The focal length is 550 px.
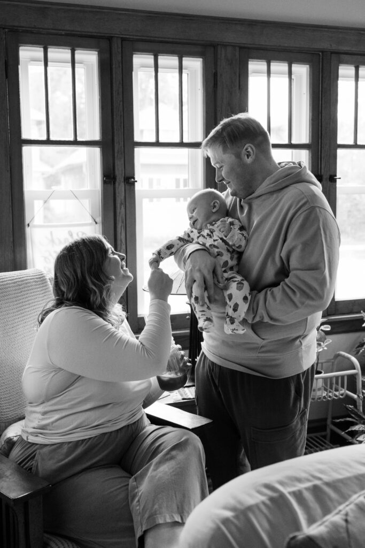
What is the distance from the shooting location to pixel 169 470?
57.1 inches

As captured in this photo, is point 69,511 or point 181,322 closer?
point 69,511

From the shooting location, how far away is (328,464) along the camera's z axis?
921mm

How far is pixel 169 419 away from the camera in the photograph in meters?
1.78

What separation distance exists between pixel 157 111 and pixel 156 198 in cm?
44

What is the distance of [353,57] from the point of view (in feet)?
10.1

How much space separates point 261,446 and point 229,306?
1.41 feet

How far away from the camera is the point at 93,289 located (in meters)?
1.61

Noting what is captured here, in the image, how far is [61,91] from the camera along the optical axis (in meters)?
2.64

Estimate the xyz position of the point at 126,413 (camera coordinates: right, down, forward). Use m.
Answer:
(-0.16, 0.41, 1.62)

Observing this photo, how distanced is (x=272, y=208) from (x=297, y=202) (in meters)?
0.08

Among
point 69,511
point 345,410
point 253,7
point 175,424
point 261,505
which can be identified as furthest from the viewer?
point 345,410

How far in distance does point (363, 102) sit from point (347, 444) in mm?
1970

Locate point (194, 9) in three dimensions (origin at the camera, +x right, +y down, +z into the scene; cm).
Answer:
(6, -131, 271)

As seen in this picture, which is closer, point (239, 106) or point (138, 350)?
point (138, 350)

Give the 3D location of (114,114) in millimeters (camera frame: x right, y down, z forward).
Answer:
(-335, -779, 2682)

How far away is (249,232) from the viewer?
5.42 feet

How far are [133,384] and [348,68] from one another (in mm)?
2356

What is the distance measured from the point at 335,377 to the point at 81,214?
5.43 ft

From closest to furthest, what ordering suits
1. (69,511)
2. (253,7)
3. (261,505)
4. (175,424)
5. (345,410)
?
(261,505)
(69,511)
(175,424)
(253,7)
(345,410)

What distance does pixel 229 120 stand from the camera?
5.28ft

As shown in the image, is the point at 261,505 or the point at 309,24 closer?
the point at 261,505

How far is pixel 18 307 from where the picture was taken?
192 cm
